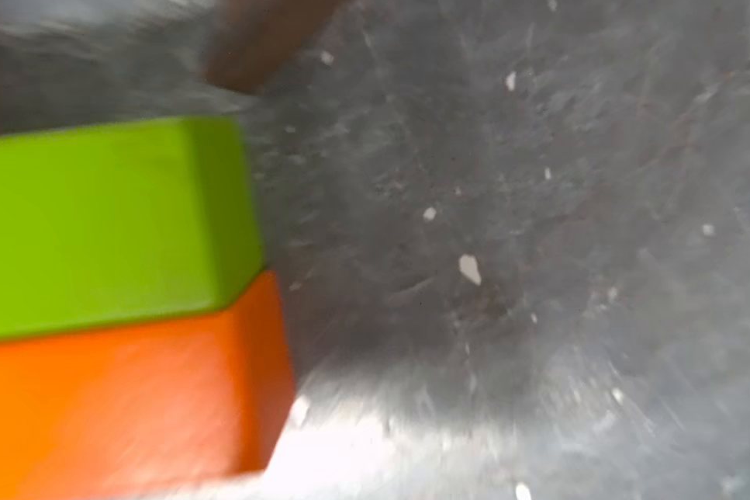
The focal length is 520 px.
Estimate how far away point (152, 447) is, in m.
0.10
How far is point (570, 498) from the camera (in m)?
0.14
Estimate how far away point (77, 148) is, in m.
0.09
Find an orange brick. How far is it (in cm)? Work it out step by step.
Location: (30, 424)
Edges: (74, 332), (111, 497)
Span in pixels = √((111 − 74)² + (497 − 332)²) = 169 px
Real span ≈ 3.0 cm
Distance = focal length × real span / span in pixels = 520 × 3.0 / 169 = 9.2 cm
